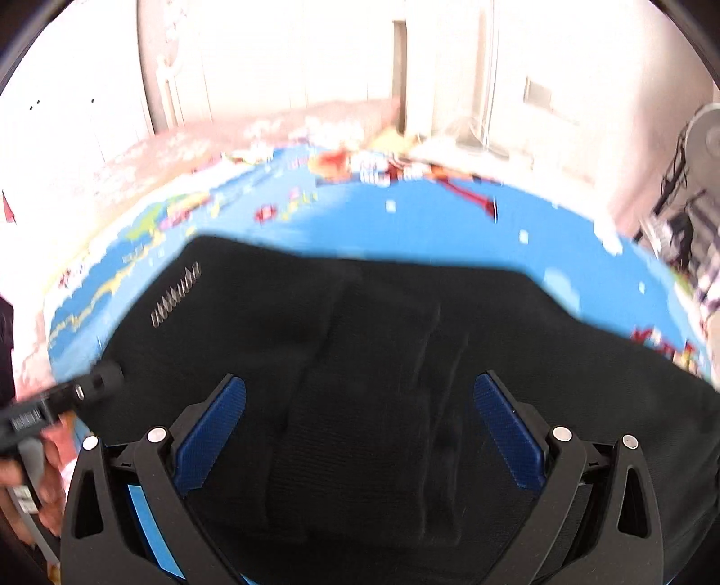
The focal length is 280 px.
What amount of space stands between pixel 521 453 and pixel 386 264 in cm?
18.1

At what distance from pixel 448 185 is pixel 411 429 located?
1.128 feet

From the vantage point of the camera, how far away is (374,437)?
142mm

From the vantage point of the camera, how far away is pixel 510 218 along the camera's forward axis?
0.316 metres

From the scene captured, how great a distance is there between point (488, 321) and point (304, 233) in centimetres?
20.9

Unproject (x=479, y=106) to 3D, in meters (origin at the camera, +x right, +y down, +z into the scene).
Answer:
(0.322, -0.530, 0.579)

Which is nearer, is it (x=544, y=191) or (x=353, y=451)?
(x=353, y=451)

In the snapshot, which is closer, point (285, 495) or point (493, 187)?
point (285, 495)

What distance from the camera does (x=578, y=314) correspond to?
21.2 centimetres

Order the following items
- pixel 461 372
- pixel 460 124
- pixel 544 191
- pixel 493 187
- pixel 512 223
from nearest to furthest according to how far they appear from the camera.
pixel 461 372, pixel 512 223, pixel 493 187, pixel 544 191, pixel 460 124

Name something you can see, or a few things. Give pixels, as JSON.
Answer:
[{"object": "pants", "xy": [361, 316]}]

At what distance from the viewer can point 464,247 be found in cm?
27.5

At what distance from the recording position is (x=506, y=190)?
0.368m

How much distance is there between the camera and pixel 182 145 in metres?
0.764

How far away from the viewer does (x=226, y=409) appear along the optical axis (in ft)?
0.297

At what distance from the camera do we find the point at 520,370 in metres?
0.157

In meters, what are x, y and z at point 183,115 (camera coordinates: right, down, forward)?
(-0.967, -0.993, 1.014)

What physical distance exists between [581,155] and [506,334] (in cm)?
76.7
